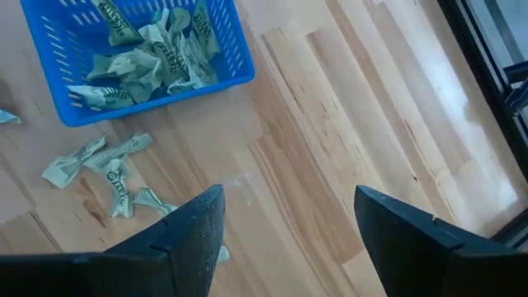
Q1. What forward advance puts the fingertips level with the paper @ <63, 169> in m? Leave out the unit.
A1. 0.120

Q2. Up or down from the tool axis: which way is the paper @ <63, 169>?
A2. down

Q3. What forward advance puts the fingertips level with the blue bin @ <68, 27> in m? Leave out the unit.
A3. 0.161

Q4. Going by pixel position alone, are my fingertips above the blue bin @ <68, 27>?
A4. no

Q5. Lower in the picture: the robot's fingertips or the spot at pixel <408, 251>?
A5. the spot at pixel <408, 251>

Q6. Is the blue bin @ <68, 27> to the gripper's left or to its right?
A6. left

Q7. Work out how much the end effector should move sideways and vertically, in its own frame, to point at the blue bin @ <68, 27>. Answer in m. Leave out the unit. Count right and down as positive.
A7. (-0.187, -0.075)

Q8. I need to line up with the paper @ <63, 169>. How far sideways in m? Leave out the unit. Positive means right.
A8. -0.194

